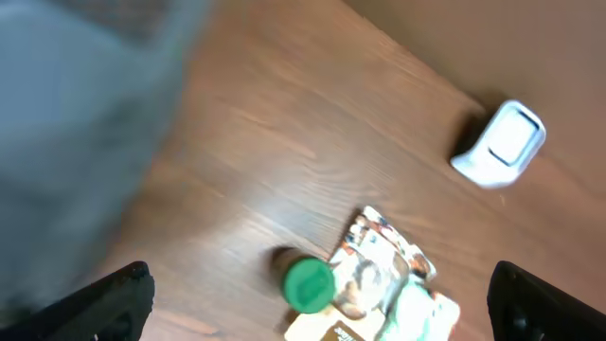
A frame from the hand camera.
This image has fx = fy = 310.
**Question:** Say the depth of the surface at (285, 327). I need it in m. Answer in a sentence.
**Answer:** The depth of the surface at (285, 327) is 0.440 m.

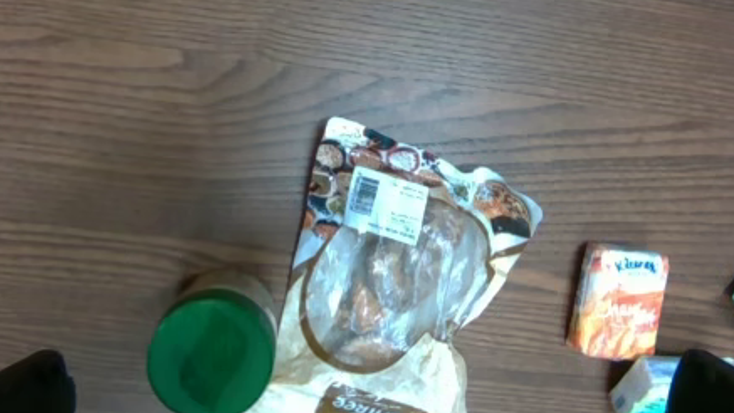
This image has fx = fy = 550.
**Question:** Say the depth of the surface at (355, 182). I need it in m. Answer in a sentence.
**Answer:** The depth of the surface at (355, 182) is 0.345 m.

